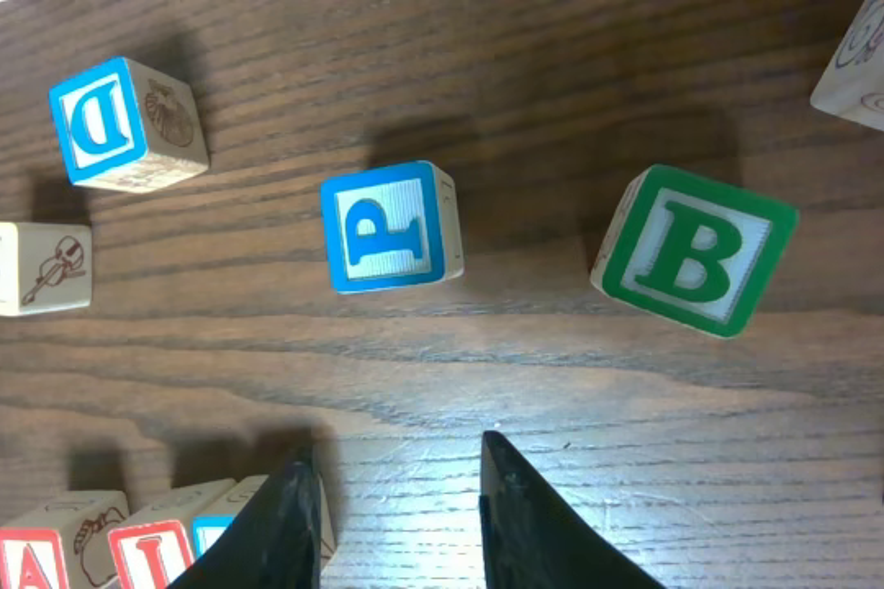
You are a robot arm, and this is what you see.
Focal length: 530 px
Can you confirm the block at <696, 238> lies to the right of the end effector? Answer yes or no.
Yes

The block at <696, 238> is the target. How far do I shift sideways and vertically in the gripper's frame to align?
Right: 6.6 cm and up: 3.5 cm

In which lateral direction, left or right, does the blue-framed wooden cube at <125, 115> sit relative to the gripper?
Left

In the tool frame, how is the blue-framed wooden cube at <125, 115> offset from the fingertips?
Left: 7.4 cm, up: 5.4 cm and forward: 8.5 cm

